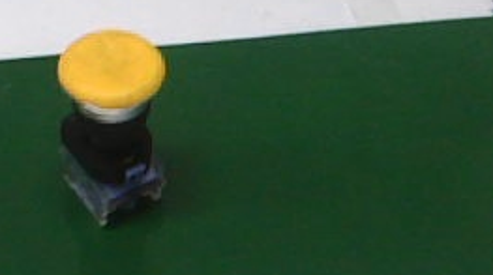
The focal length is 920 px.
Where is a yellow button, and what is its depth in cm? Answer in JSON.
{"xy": [113, 68], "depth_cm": 31.9}
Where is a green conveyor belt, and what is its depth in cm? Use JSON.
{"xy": [349, 165], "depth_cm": 39.3}
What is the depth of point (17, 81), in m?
0.419
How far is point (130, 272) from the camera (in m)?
0.358
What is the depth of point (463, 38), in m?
0.442
